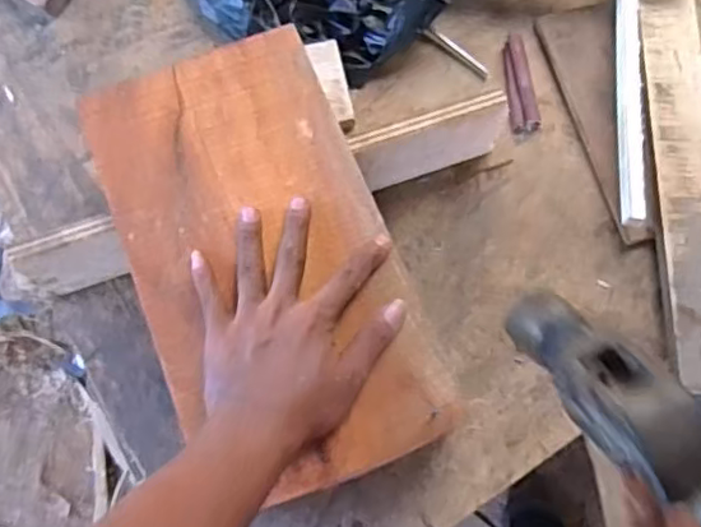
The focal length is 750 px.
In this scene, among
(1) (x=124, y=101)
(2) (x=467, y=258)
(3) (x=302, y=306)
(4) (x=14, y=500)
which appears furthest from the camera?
(4) (x=14, y=500)

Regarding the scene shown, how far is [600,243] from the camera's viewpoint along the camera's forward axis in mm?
694

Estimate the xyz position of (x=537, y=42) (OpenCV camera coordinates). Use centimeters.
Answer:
(19.2, -22.7, 76.3)

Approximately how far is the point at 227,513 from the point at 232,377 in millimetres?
118

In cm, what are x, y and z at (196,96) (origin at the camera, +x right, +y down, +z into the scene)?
(-12.6, -13.7, 61.3)

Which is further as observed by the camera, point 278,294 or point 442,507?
point 442,507

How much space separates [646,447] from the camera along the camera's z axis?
20.3cm

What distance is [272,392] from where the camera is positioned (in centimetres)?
48.9

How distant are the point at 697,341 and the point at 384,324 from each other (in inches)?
11.20

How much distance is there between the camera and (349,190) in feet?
1.927

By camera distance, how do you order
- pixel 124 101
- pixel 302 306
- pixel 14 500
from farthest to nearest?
pixel 14 500, pixel 124 101, pixel 302 306

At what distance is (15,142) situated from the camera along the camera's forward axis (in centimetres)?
71.3

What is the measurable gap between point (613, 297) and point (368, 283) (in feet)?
0.838

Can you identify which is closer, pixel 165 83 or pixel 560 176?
pixel 165 83

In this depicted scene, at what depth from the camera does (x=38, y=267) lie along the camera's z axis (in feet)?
2.011

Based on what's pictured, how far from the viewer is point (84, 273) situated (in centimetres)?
64.2

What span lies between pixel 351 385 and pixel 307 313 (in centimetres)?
5.8

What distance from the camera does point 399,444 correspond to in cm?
52.7

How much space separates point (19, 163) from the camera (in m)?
0.704

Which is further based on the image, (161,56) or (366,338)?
(161,56)

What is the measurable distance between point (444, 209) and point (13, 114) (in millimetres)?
423

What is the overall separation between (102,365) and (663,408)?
537 millimetres

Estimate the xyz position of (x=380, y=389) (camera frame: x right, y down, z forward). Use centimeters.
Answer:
(2.1, 8.9, 53.1)
